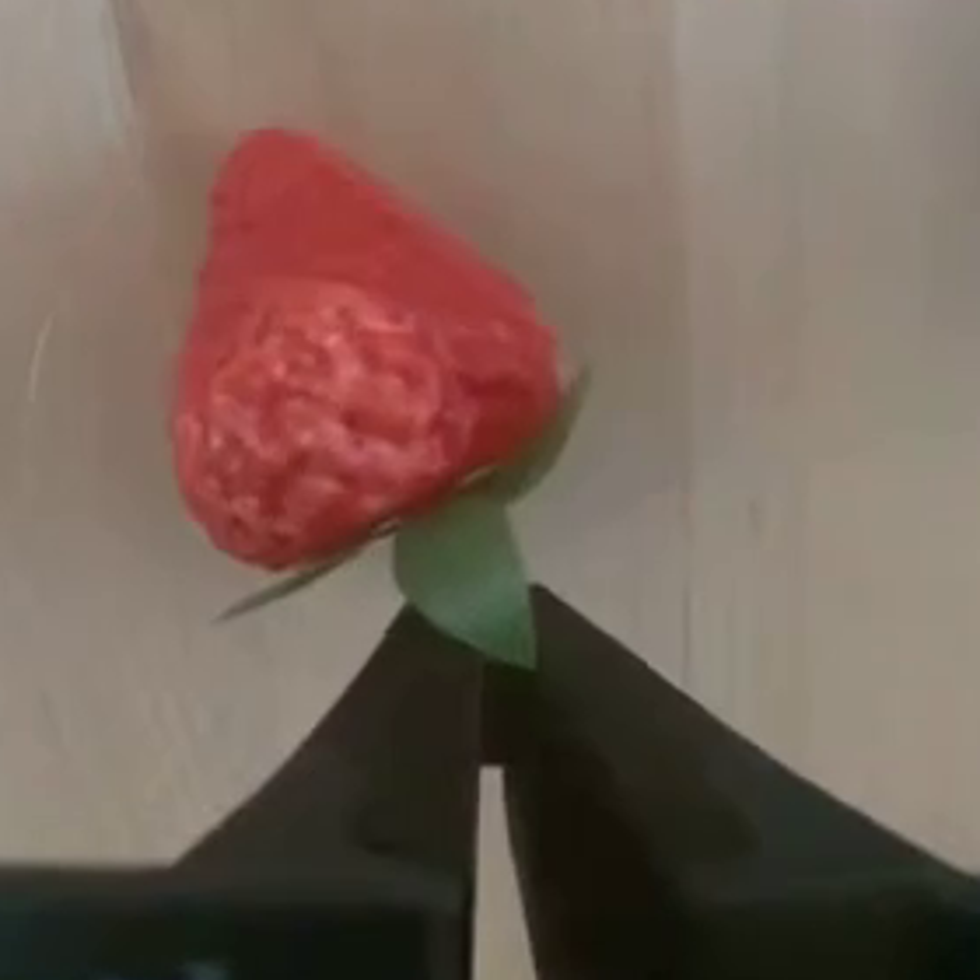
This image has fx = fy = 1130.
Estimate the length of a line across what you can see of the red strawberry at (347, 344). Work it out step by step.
Real size ≈ 2.9 cm
Endpoints: (211, 531), (432, 229)
Size in pixels = √((432 - 211)² + (531 - 229)²) = 374 px
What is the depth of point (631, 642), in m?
0.12
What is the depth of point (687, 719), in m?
0.08
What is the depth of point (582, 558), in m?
0.12
